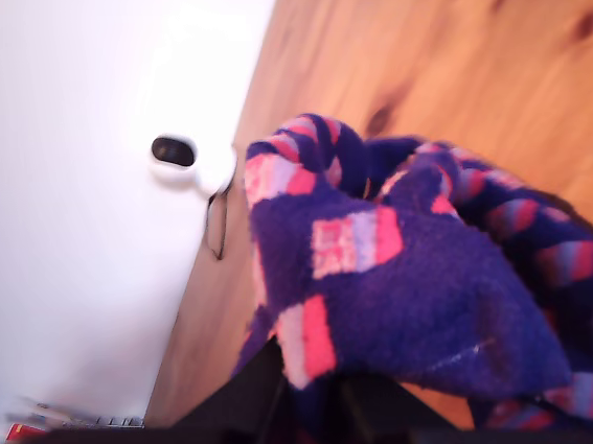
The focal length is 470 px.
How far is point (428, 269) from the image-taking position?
96 mm

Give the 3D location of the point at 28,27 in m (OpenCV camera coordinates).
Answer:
(-0.322, -0.235, 0.584)

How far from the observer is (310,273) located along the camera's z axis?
9.8 cm

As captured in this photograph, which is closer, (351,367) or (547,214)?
(351,367)

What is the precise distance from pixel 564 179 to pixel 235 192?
0.509 m

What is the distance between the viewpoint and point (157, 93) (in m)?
0.667

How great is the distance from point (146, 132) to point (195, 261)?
23.2 cm

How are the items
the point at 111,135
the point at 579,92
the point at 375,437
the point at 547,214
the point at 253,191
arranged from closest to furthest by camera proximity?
the point at 375,437
the point at 253,191
the point at 547,214
the point at 579,92
the point at 111,135

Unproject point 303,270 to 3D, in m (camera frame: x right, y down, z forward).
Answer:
(0.002, 0.010, 0.098)

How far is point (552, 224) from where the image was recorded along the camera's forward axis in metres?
0.171

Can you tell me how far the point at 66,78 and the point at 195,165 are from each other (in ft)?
0.631

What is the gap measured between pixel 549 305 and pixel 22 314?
77.8 centimetres

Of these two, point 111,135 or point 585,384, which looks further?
point 111,135

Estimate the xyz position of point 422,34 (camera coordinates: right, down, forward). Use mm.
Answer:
(84, -125, 320)

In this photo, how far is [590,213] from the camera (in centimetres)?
18.2

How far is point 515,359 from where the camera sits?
9.4 centimetres

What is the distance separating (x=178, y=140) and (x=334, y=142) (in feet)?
1.763

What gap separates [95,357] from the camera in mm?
824

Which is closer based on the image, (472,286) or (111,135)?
(472,286)

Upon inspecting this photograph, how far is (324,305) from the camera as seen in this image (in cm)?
9.5

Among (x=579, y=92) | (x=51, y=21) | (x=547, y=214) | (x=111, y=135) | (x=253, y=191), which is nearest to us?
(x=253, y=191)

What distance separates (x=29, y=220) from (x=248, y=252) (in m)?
0.343

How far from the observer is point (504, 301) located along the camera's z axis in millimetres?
94
